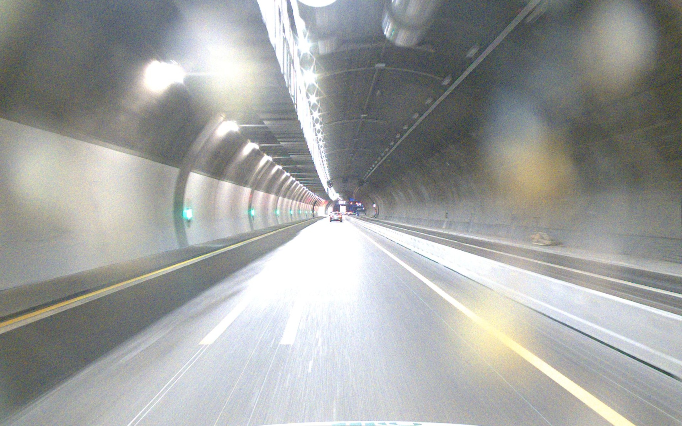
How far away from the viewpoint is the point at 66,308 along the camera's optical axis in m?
8.82

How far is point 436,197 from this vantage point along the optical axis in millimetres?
58353

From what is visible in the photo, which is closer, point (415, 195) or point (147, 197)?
point (147, 197)

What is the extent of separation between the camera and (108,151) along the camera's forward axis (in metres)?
15.2

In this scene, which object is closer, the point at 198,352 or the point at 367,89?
the point at 198,352

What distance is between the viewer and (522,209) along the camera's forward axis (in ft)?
106

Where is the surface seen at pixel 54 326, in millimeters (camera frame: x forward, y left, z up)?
(7487, 3811, -1460)

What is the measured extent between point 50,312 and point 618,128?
60.3 feet

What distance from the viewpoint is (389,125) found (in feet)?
147

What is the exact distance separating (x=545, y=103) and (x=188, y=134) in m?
14.1

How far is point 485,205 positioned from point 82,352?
36.1 metres

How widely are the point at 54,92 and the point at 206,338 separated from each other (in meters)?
7.28

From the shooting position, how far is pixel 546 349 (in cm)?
646

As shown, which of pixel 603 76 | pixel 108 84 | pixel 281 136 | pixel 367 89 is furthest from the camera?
pixel 367 89

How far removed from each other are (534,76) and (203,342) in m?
18.8

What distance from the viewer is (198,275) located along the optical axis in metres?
13.4

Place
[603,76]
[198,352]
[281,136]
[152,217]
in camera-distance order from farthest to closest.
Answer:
[281,136] → [152,217] → [603,76] → [198,352]

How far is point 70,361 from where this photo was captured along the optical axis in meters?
5.69

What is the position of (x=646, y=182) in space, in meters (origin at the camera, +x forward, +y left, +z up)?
(19.46, -10.17, 0.88)

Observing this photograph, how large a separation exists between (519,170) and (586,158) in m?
8.16

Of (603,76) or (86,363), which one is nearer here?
(86,363)

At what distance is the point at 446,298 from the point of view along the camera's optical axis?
1011cm

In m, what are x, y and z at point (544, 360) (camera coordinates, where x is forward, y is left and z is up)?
(5.93, -2.04, -1.48)
